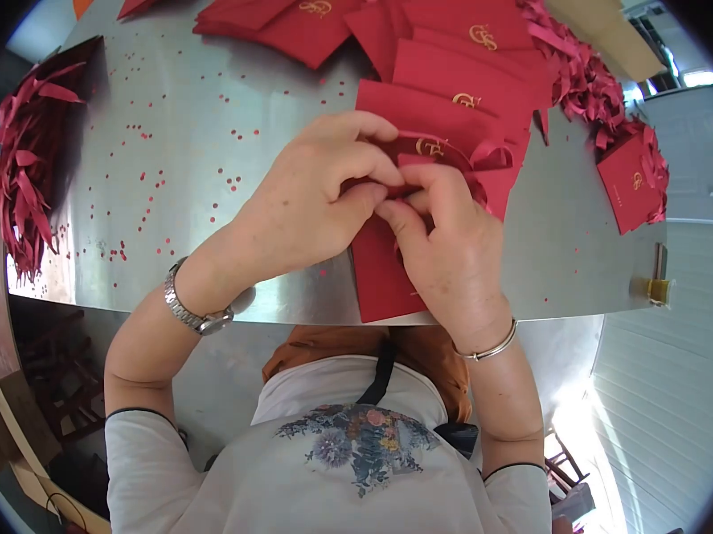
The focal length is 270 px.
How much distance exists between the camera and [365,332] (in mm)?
424

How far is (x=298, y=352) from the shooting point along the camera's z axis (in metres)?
0.386

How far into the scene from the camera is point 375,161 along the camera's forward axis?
15.4 centimetres

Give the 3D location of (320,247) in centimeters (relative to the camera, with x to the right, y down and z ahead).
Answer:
(-2.0, -1.1, 15.1)

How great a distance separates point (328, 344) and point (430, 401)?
17.3 centimetres

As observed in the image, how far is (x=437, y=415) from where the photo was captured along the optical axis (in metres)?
0.343

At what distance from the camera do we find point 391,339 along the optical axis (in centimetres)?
47.0

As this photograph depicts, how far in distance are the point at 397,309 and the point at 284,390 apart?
0.218 meters

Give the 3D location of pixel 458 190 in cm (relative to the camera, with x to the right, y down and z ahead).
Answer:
(6.0, -4.5, 14.9)

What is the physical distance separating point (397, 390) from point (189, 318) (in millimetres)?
280

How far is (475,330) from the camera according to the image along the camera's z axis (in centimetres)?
17.6

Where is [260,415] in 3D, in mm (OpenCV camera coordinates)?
(-144, 222, 349)

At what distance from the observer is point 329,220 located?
147mm

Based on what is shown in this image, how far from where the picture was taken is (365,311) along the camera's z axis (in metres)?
0.251

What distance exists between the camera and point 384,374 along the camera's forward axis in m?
0.354
